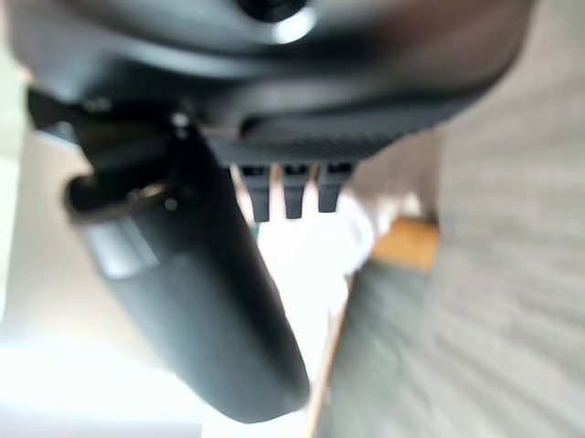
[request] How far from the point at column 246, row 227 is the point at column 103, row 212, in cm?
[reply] 3.6 cm.
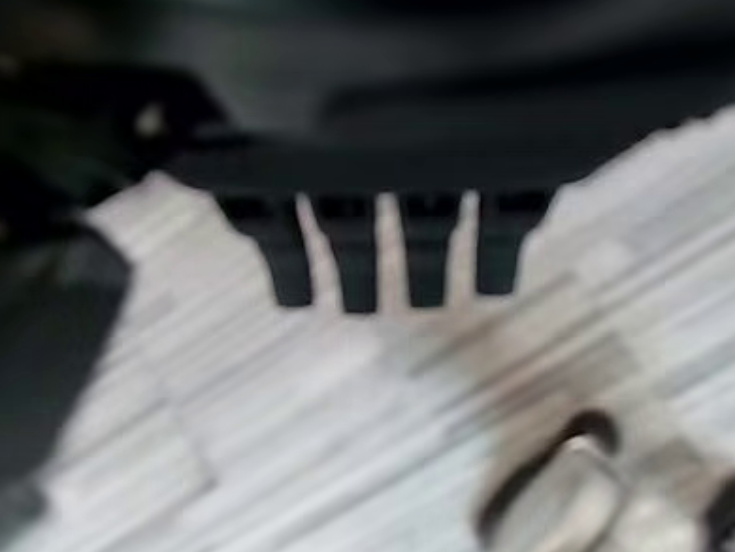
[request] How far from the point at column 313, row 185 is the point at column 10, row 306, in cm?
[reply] 3.6 cm.
